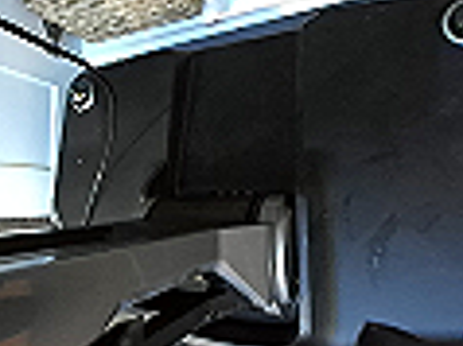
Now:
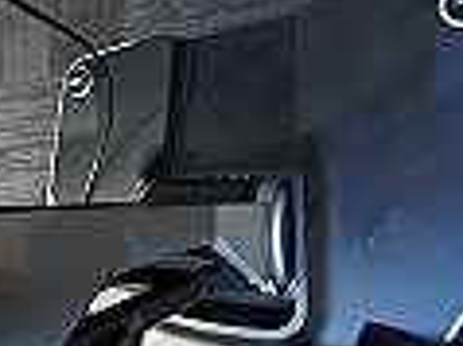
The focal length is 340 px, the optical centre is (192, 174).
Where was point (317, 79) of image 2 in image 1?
[320, 96]
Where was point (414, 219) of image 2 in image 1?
[418, 238]
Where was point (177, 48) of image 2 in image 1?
[181, 61]
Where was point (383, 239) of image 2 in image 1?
[387, 258]
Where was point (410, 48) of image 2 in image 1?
[413, 66]
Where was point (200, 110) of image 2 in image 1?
[203, 124]
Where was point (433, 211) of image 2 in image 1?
[438, 231]
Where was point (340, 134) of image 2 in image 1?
[343, 151]
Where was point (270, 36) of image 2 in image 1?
[273, 51]
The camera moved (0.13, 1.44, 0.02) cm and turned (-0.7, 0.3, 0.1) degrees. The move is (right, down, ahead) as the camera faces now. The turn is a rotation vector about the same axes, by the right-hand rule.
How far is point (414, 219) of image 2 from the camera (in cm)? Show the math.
Match in image 1: (418, 238)
Lens distortion: small
Corrected for the turn = (418, 238) rotated by (0.7, -0.3, -0.1) degrees = (415, 233)
Shift in y = 233 - 219 = 14 px
Pixels from centre = 233 - 174 = 59 px
Depth = (focal length * move down - pixels from centre * move ahead) / shift = (340 * 1.44 - 59 * 0.02) / 14 = (489.6 - 1.18) / 14 = 488.42 / 14 = 34.9 cm
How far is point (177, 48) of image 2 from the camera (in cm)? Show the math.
Match in image 1: (181, 61)
Lens distortion: small
Corrected for the turn = (181, 61) rotated by (0.7, -0.3, -0.1) degrees = (179, 56)
Shift in y = 56 - 48 = 8 px, too small to triangulate
Estimated depth ≈ 53.3 cm
